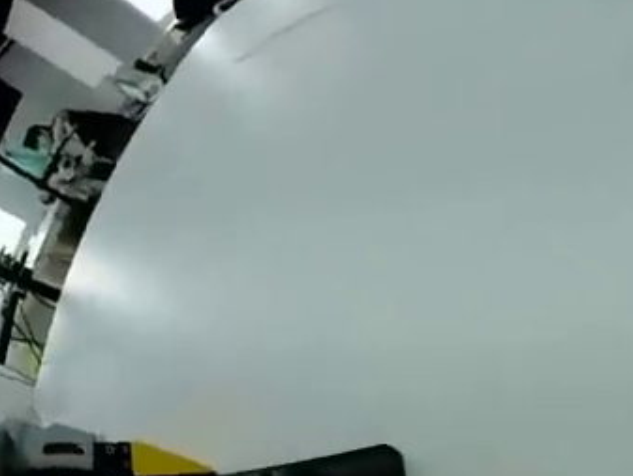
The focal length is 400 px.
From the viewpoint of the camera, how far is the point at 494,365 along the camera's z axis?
5.04 inches

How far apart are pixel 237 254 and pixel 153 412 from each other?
13.8 cm

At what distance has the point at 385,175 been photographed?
0.217m

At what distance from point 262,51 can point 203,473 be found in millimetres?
514

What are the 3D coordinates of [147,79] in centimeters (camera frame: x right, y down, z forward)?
(-135.3, -131.9, 281.0)

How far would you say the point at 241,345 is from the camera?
8.97 inches

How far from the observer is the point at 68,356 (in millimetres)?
506

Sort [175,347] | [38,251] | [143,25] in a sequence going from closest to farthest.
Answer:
[175,347], [38,251], [143,25]

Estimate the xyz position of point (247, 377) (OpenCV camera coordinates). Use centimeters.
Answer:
(-4.0, 7.7, 21.1)

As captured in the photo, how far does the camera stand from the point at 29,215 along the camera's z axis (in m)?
3.013

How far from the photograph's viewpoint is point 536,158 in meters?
0.160

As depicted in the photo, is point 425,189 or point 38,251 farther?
point 38,251

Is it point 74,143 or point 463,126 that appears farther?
point 74,143

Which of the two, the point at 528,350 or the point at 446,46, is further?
the point at 446,46

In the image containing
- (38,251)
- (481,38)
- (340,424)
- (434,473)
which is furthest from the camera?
(38,251)

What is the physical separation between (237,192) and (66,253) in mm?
1945

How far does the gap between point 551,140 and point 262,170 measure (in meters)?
0.218

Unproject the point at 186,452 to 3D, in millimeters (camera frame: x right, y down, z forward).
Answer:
(-87, 131, 217)

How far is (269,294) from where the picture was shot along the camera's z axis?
233 millimetres

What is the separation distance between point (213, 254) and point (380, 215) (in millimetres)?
152

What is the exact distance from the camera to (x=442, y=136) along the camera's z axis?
206 millimetres

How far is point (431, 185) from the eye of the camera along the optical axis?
19.3 cm

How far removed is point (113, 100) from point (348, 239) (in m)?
3.202
